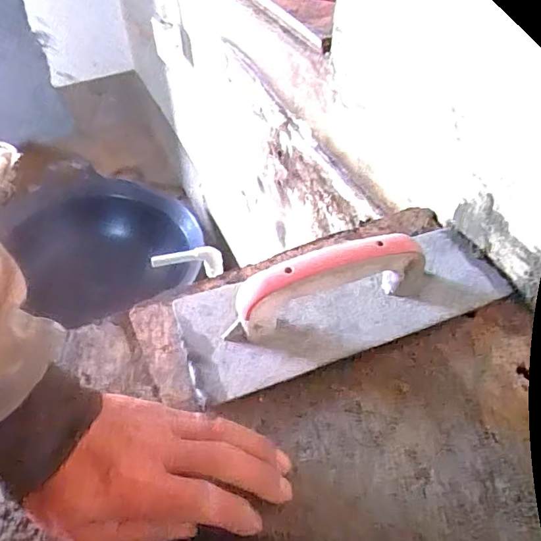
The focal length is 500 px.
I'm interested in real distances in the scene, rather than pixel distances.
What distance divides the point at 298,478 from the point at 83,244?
1497 millimetres

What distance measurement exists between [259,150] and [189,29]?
36.0 centimetres

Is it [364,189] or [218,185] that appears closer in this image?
[364,189]

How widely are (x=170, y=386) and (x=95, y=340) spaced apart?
8.3 centimetres

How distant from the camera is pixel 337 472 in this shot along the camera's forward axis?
0.341 meters

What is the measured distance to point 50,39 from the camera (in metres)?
1.833

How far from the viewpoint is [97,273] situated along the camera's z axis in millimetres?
1711

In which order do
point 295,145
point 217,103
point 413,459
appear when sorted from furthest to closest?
point 217,103, point 295,145, point 413,459

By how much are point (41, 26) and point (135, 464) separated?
1.975 meters

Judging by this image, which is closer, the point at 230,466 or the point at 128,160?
the point at 230,466

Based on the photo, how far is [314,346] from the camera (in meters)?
0.399

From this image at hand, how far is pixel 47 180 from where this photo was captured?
1.597 metres

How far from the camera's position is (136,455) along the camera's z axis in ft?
0.979

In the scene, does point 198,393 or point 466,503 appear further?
point 198,393

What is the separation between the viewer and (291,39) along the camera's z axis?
70.6cm

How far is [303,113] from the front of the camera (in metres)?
0.727

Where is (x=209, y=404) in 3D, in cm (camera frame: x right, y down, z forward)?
(-4.5, 9.9, 37.1)

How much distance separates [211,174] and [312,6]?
2.661 ft

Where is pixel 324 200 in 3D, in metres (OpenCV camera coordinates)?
(0.082, -0.108, 0.767)

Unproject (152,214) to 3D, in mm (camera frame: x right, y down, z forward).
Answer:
(-383, -180, 1619)

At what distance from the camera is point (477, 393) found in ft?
1.247

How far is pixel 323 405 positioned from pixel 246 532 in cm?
10.5

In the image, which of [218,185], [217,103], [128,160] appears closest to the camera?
[217,103]
